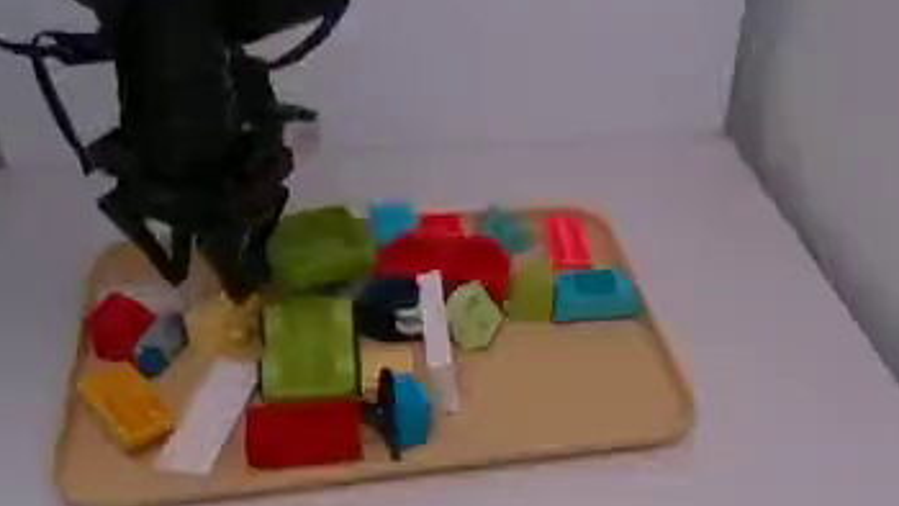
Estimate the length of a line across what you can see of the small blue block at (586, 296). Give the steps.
True size ≈ 5.8 cm
Endpoints: (556, 296), (638, 296)
Size in pixels = 638 - 556 = 82 px
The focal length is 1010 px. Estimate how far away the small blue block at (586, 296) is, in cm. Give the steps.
Distance = focal length × true size / size in pixels = 1010 × 5.8 / 82 = 71.4 cm
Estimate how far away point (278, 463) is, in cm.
57.4
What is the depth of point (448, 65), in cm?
84.7
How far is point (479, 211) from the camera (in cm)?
78.4
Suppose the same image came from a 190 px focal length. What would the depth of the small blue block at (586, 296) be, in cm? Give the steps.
Distance = focal length × true size / size in pixels = 190 × 5.8 / 82 = 13.4 cm
